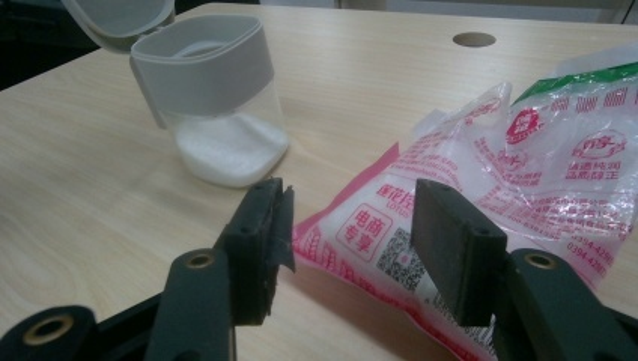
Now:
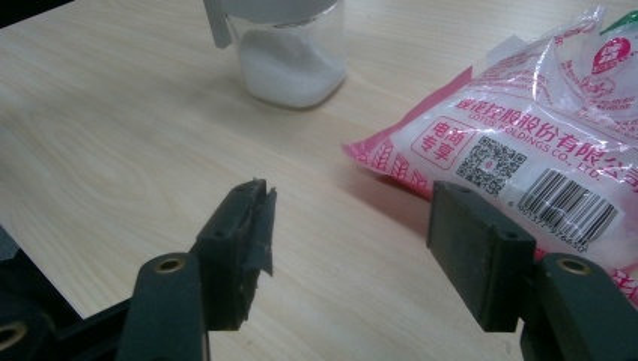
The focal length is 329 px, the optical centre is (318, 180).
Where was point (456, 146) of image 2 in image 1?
[375, 238]
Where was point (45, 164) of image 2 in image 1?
out of view
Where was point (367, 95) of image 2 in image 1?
[309, 168]
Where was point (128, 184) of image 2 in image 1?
[58, 285]
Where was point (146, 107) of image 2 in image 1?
[88, 193]
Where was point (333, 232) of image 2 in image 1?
[265, 329]
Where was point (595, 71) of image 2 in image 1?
[511, 141]
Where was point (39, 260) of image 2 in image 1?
out of view
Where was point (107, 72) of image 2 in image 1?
[53, 156]
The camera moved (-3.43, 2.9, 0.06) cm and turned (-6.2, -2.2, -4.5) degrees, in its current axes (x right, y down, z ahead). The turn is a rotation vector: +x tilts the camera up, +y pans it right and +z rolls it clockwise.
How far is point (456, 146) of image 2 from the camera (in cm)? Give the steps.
Same point in image 1: (375, 238)
Lens distortion: small
With the camera's turn undone = (375, 238) rotated by (6.2, 2.2, 4.5) degrees = (384, 207)
Disparity in x = 384 - 456 = -72 px
Pixels from centre = 384 - 318 = 66 px
Depth = (focal length * move right - pixels from centre * move ahead) / disparity = (329 * (-3.43) - 66 * 0.06) / (-72) = (-1128.47 - 3.96) / (-72) = -1132.43 / (-72) = 15.7 cm
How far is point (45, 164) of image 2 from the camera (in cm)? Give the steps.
Same point in image 1: out of view, so can't triangulate
Depth: about 24.1 cm
